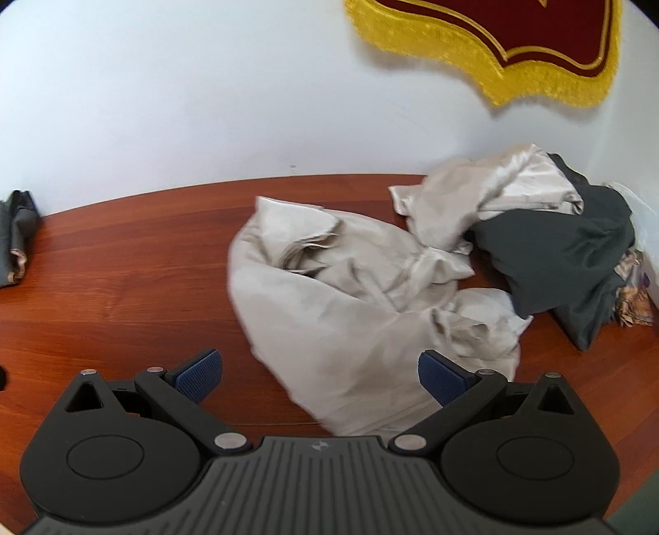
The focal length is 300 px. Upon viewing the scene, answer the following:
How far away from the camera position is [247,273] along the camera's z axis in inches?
13.90

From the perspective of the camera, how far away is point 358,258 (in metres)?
0.410

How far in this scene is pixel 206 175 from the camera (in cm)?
58.0

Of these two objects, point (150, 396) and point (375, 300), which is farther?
point (375, 300)

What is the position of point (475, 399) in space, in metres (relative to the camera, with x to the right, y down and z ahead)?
(0.042, 0.033, 0.071)

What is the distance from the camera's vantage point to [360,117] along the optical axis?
524mm

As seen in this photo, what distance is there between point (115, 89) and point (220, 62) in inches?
8.59

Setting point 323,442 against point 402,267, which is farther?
point 402,267

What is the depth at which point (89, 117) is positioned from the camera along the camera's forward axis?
1.421ft

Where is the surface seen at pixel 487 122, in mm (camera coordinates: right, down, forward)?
(356, -329, 524)

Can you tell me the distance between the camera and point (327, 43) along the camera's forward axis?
1.355 ft

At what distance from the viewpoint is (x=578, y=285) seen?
303 millimetres

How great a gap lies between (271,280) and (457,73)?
0.516 metres

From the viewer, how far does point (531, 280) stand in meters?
0.321

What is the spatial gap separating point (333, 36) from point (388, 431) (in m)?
0.569
